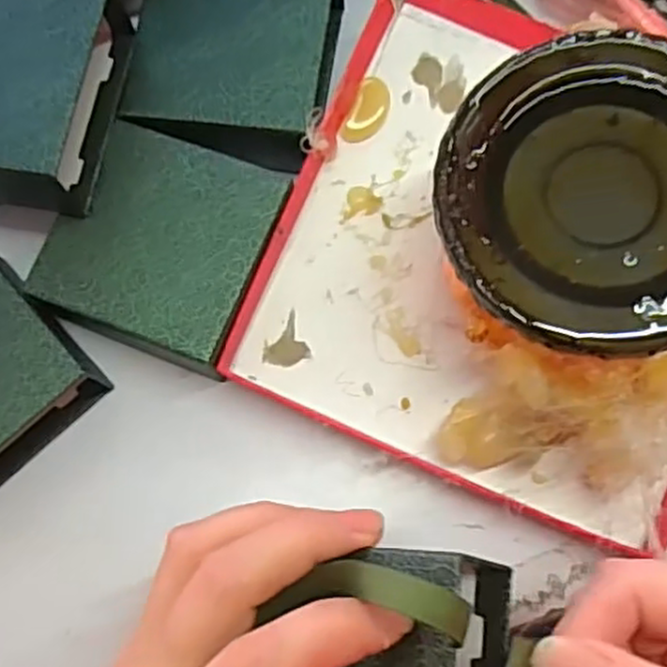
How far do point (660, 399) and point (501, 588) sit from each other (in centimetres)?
10.7

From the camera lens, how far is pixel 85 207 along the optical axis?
321 mm

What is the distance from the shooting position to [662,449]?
277 millimetres

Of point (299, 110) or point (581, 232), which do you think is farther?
point (299, 110)

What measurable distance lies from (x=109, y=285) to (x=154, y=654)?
16.4cm

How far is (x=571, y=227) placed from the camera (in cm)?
26.7

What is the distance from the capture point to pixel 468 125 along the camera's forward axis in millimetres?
269

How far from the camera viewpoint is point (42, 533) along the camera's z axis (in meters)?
0.32

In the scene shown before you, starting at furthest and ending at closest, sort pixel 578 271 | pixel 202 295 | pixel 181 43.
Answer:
pixel 181 43, pixel 202 295, pixel 578 271

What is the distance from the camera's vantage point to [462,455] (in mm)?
298

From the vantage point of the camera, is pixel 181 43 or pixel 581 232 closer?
pixel 581 232

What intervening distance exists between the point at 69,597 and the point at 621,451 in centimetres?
23.4

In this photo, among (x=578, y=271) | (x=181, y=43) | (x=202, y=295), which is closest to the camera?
(x=578, y=271)

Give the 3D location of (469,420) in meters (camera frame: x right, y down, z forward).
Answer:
(0.055, 0.036, 0.300)

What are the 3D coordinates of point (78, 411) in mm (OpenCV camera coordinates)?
(-118, 36, 329)

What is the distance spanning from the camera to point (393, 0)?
1.156 feet

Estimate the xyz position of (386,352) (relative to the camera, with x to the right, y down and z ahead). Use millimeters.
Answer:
(23, 9, 327)

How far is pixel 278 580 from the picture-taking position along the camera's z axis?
0.673 ft

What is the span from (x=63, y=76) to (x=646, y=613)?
28.2 centimetres

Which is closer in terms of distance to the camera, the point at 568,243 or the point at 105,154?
the point at 568,243

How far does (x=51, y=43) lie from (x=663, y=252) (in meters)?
0.25

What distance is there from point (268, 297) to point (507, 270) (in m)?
0.12

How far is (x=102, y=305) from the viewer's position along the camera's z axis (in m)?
0.31
